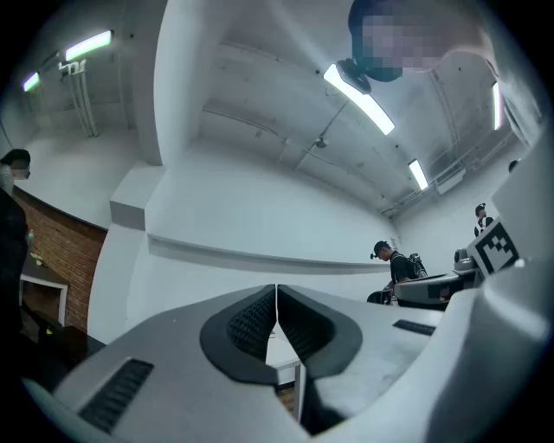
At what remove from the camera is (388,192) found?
309.9 cm

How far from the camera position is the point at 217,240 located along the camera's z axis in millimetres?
1167

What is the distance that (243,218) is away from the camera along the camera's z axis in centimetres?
140.8

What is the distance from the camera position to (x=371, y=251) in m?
2.328

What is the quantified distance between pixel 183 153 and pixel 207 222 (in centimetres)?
110.0

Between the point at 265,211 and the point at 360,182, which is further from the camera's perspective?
the point at 360,182

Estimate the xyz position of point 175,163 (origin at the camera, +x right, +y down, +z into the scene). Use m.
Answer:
(-1.234, -0.691, 1.294)

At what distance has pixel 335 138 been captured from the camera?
2015 mm

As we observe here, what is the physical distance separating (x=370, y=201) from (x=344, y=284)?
2.559 metres

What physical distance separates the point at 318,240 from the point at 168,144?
2.149 metres

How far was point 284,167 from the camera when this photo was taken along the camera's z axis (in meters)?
2.237

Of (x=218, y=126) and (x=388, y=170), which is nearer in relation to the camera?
(x=218, y=126)

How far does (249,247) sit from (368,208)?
11.639 ft

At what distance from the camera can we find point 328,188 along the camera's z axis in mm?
2618

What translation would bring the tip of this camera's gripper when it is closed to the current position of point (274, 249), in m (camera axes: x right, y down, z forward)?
(-0.025, 0.264, 1.288)

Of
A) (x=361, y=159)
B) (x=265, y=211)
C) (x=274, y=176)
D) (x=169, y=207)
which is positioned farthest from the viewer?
(x=361, y=159)

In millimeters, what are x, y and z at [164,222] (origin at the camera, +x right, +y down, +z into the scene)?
(-1041, 22, 997)

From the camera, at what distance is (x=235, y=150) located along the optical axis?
1.897 meters

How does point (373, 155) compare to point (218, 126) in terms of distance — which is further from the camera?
point (373, 155)

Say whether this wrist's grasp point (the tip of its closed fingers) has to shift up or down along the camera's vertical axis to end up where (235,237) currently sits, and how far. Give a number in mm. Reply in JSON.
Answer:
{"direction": "down", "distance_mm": 117}

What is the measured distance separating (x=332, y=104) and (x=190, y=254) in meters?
2.692

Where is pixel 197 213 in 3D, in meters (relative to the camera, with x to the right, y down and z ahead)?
(-0.787, -0.072, 1.197)

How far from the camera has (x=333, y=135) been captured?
1976mm

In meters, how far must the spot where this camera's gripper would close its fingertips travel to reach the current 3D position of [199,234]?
1.240

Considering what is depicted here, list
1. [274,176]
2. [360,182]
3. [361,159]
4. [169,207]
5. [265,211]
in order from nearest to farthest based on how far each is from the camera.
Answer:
[169,207], [265,211], [274,176], [361,159], [360,182]

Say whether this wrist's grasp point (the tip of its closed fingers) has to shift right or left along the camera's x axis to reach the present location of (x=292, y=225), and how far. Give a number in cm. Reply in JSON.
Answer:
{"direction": "right", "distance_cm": 19.4}

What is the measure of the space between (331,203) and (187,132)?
8.429 feet
